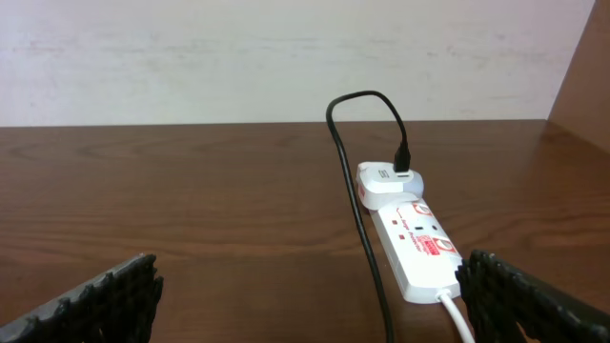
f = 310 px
Q: If the goal is to get the socket at x=417, y=244 nearer the photo's vertical midline, should I tap its left or right side?
A: right
Q: In an unaltered print of this photo, which half, right or left, should you tell a friend to check for the socket at x=417, y=244?
A: right
